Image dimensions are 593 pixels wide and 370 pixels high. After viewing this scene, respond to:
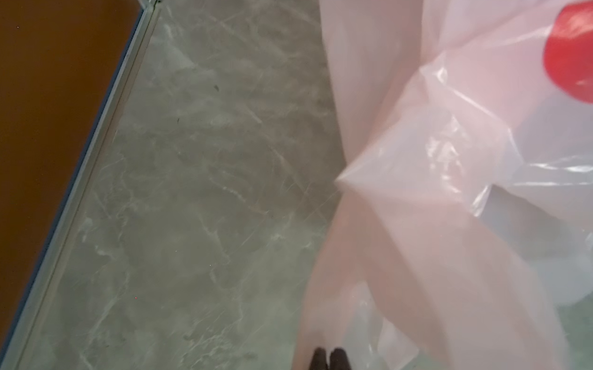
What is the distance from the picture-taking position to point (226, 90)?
1.452 feet

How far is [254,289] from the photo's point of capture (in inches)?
12.73

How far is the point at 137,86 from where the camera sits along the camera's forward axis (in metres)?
0.46

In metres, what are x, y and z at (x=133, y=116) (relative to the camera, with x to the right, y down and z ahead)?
(-0.209, -0.083, 0.441)

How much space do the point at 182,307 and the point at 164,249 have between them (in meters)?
0.06

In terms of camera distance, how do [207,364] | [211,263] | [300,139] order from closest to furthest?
1. [207,364]
2. [211,263]
3. [300,139]

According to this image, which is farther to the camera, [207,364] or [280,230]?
[280,230]

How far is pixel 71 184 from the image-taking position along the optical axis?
1.428ft

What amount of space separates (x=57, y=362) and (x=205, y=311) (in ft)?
0.46

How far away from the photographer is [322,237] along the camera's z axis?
33.6cm

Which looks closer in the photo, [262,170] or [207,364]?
[207,364]

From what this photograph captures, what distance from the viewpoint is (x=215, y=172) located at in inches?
15.29

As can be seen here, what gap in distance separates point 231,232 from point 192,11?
359 mm

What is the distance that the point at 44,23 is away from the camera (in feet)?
1.35

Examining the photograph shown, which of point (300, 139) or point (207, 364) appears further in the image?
point (300, 139)

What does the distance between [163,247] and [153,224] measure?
0.099ft

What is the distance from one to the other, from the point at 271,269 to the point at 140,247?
0.473 ft

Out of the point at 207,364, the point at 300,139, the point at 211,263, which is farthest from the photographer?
the point at 300,139

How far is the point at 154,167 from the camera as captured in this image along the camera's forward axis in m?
0.40

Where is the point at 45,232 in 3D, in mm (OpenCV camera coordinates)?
(-288, 52, 403)

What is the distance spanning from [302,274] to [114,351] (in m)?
0.19

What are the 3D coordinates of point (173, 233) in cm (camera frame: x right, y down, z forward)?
(-13.1, 5.0, 36.1)

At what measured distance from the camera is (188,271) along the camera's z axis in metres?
0.34
